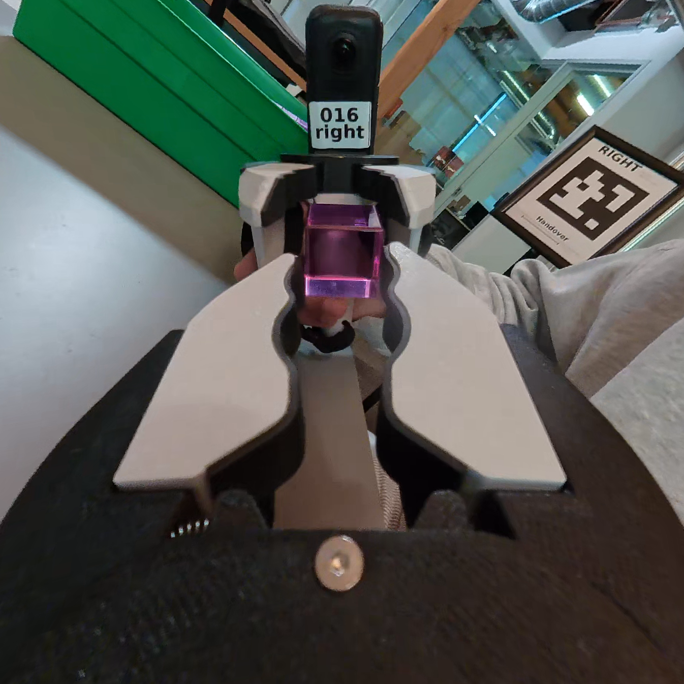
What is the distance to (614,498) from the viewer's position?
64mm

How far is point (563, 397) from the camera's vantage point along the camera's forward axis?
7.8 cm

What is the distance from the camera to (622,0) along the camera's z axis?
2.908 metres

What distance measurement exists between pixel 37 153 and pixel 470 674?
0.310 meters

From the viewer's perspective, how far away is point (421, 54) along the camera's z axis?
241.8cm

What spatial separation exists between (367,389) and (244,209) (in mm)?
269

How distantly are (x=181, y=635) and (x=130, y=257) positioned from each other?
22.7 cm

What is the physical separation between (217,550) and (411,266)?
8.3cm

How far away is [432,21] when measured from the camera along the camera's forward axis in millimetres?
2304

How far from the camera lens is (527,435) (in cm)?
7.2

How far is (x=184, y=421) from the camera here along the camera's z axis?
0.247ft

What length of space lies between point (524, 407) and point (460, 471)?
0.062ft

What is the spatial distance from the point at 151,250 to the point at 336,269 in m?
0.172

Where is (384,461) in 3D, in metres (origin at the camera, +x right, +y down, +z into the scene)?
(0.008, 0.021, 0.080)

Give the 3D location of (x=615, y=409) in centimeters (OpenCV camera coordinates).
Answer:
(18.9, 4.3, 29.0)

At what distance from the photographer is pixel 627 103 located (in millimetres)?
2528

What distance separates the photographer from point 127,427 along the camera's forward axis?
74 mm

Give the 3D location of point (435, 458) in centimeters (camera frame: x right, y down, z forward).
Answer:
(1.5, 1.8, 7.0)
